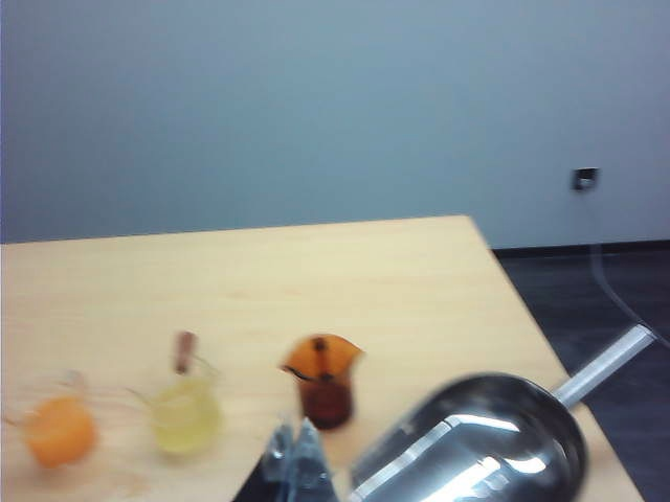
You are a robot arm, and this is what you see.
[INFO] distance camera to the spot at pixel [371, 460]: 36 cm.
[INFO] distance camera to the metal scoop seen at [476, 440]: 36 cm.
[INFO] distance camera to the spot at pixel [22, 69]: 157 cm.
[INFO] distance camera to the spot at pixel [414, 135]: 178 cm.
